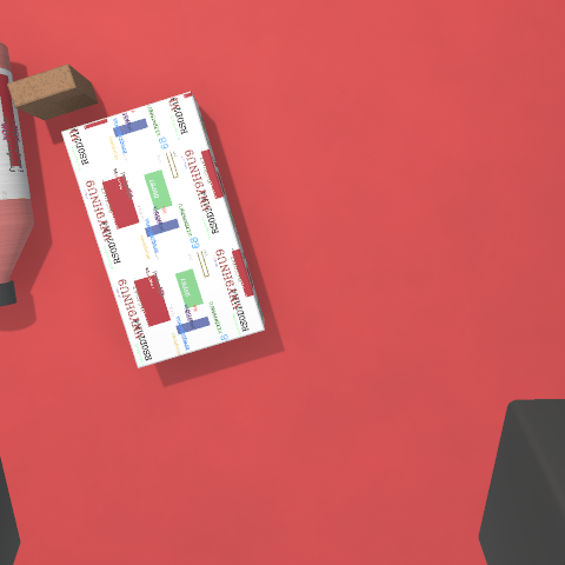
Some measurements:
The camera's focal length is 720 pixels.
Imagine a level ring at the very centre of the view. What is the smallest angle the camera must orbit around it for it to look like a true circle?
6°
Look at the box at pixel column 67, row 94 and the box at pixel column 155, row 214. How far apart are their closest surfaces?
0.018 m
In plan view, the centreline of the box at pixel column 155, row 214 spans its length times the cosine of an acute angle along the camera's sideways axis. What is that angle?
73°
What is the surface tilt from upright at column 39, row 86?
90°
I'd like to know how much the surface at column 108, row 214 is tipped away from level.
0°
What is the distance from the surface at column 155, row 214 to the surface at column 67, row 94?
0.083 m
